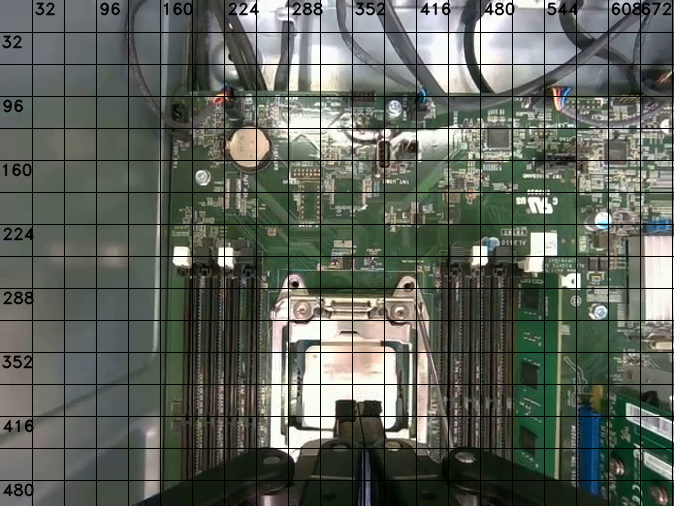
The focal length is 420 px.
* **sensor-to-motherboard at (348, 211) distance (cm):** 21
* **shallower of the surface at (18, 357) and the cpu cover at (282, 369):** surface at (18, 357)
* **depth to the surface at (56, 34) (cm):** 13
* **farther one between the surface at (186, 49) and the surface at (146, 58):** surface at (186, 49)
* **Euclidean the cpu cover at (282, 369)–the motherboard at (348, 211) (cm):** 8
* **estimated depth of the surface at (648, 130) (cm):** 20
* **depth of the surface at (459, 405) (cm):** 20
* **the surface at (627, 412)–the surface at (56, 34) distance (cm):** 25
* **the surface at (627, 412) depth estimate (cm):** 17
